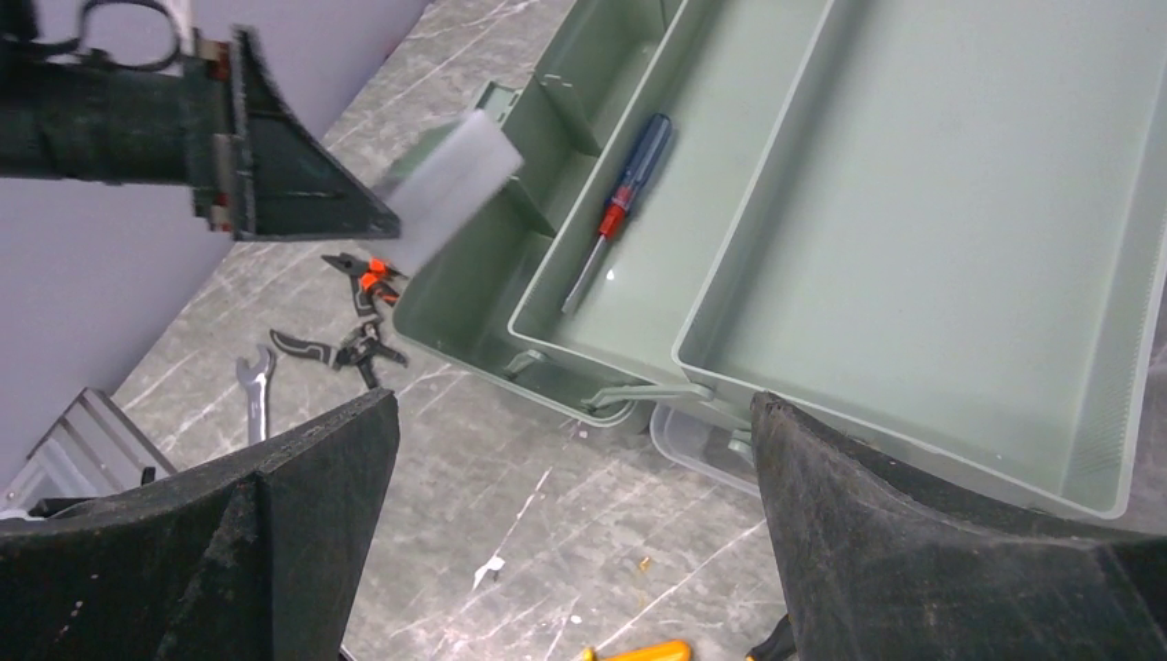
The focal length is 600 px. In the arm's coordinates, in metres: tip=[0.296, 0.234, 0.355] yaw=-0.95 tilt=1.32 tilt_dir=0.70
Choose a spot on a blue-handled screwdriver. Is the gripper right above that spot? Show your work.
Blue-handled screwdriver: pixel (626, 179)
Going straight down, the gripper lands at: (719, 540)
Offset right in the picture ≈ -0.030 m
Offset up in the picture ≈ 0.225 m
Picture right, in the arm's axes = (cos(yaw), sin(yaw)) = (cos(-0.95), sin(-0.95)) = (0.582, -0.813)
Picture up, in the arm's axes = (-sin(yaw), cos(yaw)) = (0.813, 0.582)
Move = offset right × picture right + offset up × picture up = -0.030 × (0.582, -0.813) + 0.225 × (0.813, 0.582) = (0.165, 0.155) m
New position = tip + move = (0.296, 0.234) + (0.165, 0.155) = (0.461, 0.389) m
Length of the move = √(0.165² + 0.155²) = 0.226 m
Lined up (within 0.02 m)? 0.226 ≥ 0.02, so no
